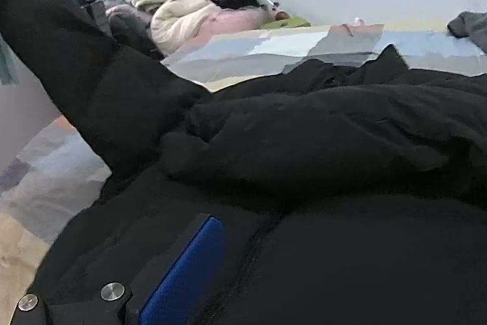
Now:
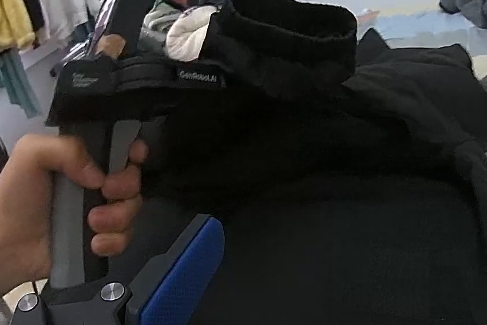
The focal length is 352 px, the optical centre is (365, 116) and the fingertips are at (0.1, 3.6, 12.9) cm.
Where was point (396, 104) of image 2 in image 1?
[459, 130]
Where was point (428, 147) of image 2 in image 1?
[484, 176]
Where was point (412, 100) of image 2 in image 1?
[470, 127]
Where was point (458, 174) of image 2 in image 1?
out of view
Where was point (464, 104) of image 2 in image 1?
out of view
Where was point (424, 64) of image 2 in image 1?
[467, 93]
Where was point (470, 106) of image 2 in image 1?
out of view
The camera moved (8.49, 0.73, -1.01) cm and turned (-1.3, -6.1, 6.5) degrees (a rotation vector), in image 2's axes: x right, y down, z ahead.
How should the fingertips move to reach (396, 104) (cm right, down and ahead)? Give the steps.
In image 1: (459, 130)
Lens distortion: small
Without the rotation = (459, 130) rotated by (1.3, 6.1, -6.5) degrees = (501, 109)
Disparity in x = 501 - 396 = 105 px
Pixels from centre = 501 - 365 = 136 px
Depth = (focal length * move right - pixels from centre * move ahead) / disparity = (352 * 8.49 - 136 * (-1.01)) / 105 = (2988.48 - (-137.36)) / 105 = 3125.84 / 105 = 29.8 cm
Right of the camera = (x - centre x) * depth / focal length = (396 - 365) * 29.8 / 352 = 2.6 cm
Down from the camera = (y - centre y) * depth / focal length = (104 - 116) * 29.8 / 352 = -1.0 cm
From the fingertips = (right, down, depth) - fingertips = (2.6, -1.0, 29.8) - (0.1, 3.6, 12.9) = (2.5, -4.6, 16.9) cm
Is that point where the fingertips would close? no
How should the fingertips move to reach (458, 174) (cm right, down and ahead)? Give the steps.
In image 1: out of view, so can't triangulate
Depth by eye ≈ 27.7 cm
Right of the camera ≈ 7.5 cm
Down from the camera ≈ 4.7 cm
From the fingertips = (right, down, depth) - fingertips = (7.5, 4.7, 27.7) - (0.1, 3.6, 12.9) = (7.4, 1.1, 14.8) cm
Is that point where the fingertips would close? no
